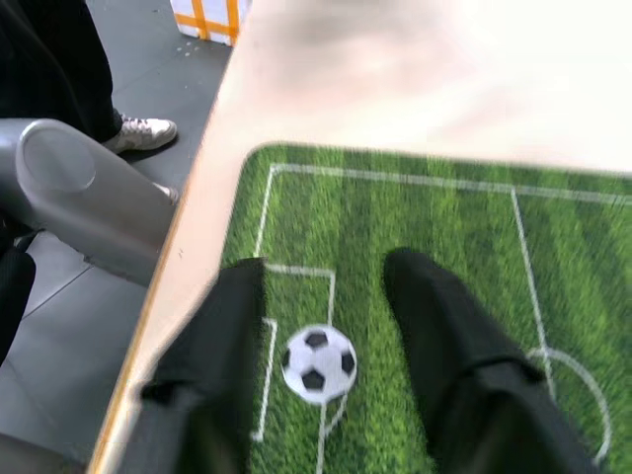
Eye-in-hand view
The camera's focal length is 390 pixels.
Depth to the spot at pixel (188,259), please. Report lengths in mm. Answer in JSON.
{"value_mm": 148}
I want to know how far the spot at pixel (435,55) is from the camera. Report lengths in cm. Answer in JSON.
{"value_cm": 22.4}
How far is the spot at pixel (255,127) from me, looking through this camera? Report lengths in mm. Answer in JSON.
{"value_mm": 187}
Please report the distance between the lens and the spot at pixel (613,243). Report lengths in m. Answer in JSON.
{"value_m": 0.157}
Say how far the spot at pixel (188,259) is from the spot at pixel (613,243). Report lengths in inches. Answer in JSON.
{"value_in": 6.7}
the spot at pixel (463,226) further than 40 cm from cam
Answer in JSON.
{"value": false}
